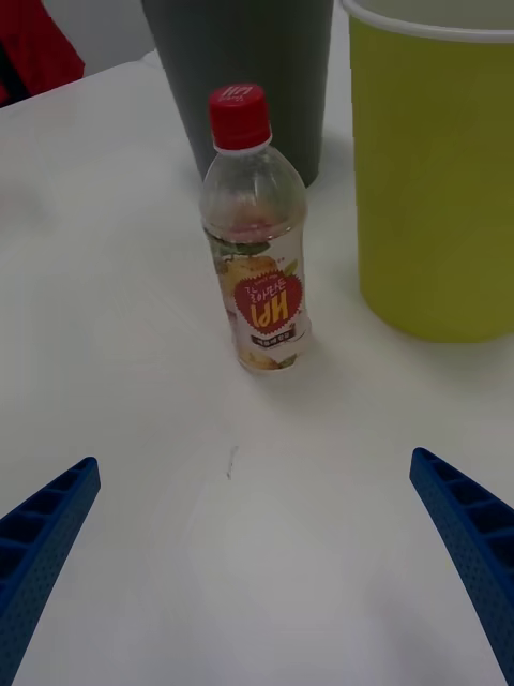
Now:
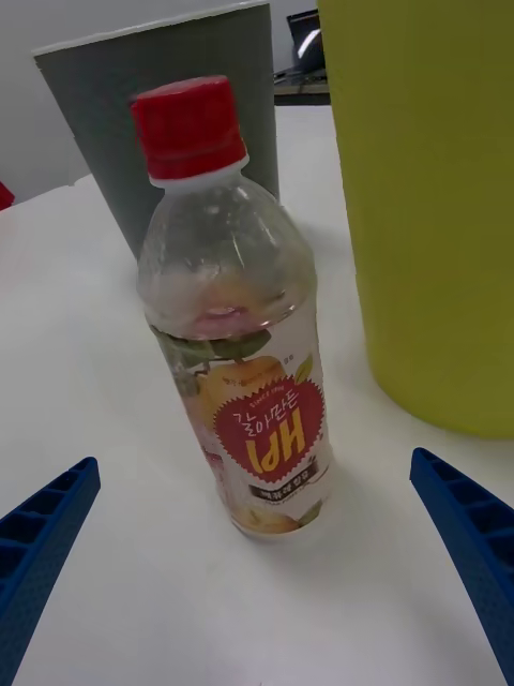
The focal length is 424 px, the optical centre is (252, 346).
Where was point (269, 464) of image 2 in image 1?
[263, 322]
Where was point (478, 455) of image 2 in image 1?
[414, 348]
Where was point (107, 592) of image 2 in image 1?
[157, 386]
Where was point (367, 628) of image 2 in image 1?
[306, 428]
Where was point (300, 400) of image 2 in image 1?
[287, 286]
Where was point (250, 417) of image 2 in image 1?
[254, 290]
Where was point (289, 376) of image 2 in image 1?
[280, 270]
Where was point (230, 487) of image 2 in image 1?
[239, 334]
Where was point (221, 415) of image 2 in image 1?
[237, 287]
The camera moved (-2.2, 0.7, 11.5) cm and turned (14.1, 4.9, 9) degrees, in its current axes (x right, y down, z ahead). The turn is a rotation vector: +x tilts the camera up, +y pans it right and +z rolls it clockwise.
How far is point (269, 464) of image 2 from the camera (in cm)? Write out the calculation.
Match in image 1: (263, 322)
Lens distortion: small
Without the rotation = (263, 322) rotated by (-14.1, -4.9, -9) degrees = (231, 428)
Shift in x = 231 - 269 = -38 px
Pixels from centre = 231 - 252 = -21 px
Depth = (focal length × move right - pixels from centre × move ahead) / shift = (424 × (-2.2) - (-21) × 11.5) / (-38) = (-932.8 - (-241.5)) / (-38) = -691.3 / (-38) = 18.2 cm
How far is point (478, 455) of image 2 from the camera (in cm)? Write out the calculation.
Match in image 1: (414, 348)
Lens distortion: small
Without the rotation = (414, 348) rotated by (-14.1, -4.9, -9) degrees = (384, 430)
Shift in x = 384 - 478 = -94 px
Pixels from centre = 384 - 252 = 132 px
Depth = (focal length × move right - pixels from centre × move ahead) / shift = (424 × (-2.2) - 132 × 11.5) / (-94) = (-932.8 - 1518) / (-94) = -2450.8 / (-94) = 26.1 cm
